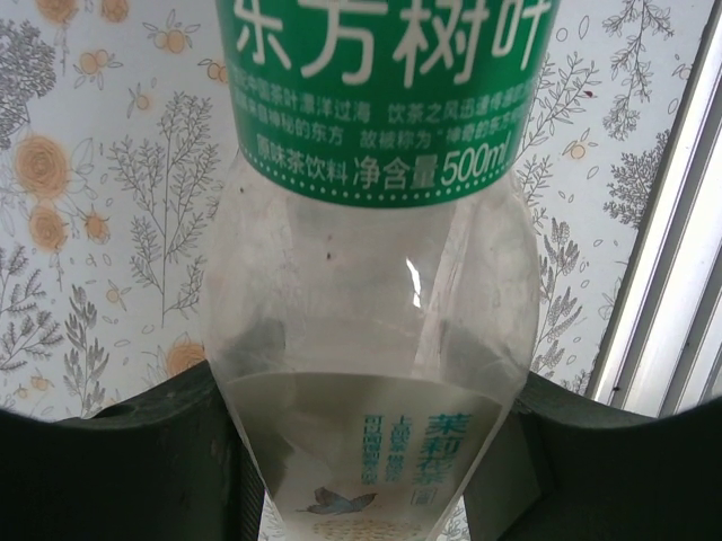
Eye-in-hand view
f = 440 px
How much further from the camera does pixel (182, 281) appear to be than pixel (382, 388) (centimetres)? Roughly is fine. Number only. 23
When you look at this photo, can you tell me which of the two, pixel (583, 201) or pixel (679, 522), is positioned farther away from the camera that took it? pixel (583, 201)
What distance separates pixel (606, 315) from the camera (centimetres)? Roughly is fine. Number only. 26
